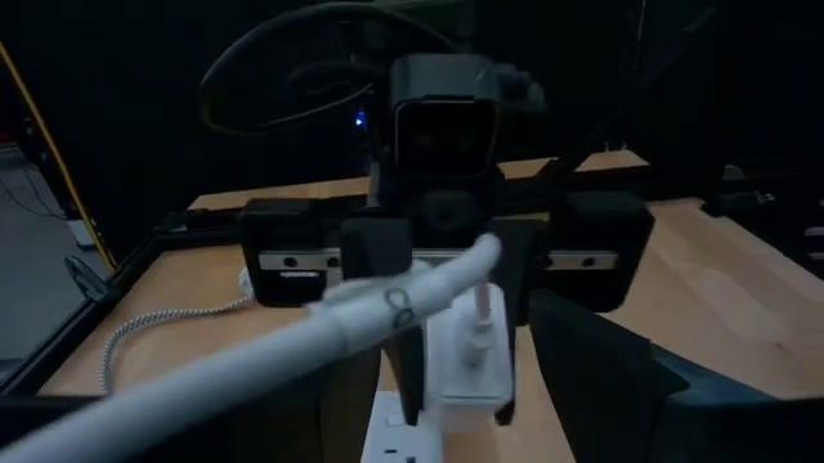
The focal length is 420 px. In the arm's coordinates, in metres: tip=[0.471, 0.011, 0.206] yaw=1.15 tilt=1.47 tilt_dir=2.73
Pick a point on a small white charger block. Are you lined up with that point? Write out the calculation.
Small white charger block: at (468, 394)
Going straight down, the gripper lands at: (455, 334)
Error right in the image ≈ 0.002 m
Error up in the image ≈ -0.010 m
Image right, in the arm's axes = (cos(yaw), sin(yaw)) = (cos(1.15), sin(1.15)) = (0.408, 0.913)
Image up, in the arm's axes = (-sin(yaw), cos(yaw)) = (-0.913, 0.408)
Move = error right · image right + error up · image up = 0.002 · (0.408, 0.913) + (-0.010) · (-0.913, 0.408) = (0.010, -0.002) m
Target = tip + move = (0.471, 0.011) + (0.010, -0.002) = (0.481, 0.009) m
Length of the move = √(0.010² + (-0.002)²) = 0.010 m
Lined up (within 0.02 m)? 0.010 < 0.02, so yes
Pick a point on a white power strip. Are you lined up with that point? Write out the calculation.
White power strip: at (399, 443)
Going straight down, the gripper lands at: (455, 334)
Error right in the image ≈ -0.034 m
Error up in the image ≈ 0.081 m, after correcting for the viewing angle (in raw pixels, the point is below the landing spot)
Image right, in the arm's axes = (cos(yaw), sin(yaw)) = (cos(1.15), sin(1.15)) = (0.408, 0.913)
Image up, in the arm's axes = (-sin(yaw), cos(yaw)) = (-0.913, 0.408)
Move = error right · image right + error up · image up = -0.034 · (0.408, 0.913) + 0.081 · (-0.913, 0.408) = (-0.088, 0.002) m
Target = tip + move = (0.471, 0.011) + (-0.088, 0.002) = (0.383, 0.013) m
Length of the move = √((-0.088)² + 0.002²) = 0.088 m
Lined up (within 0.02 m)? 0.088 ≥ 0.02, so no
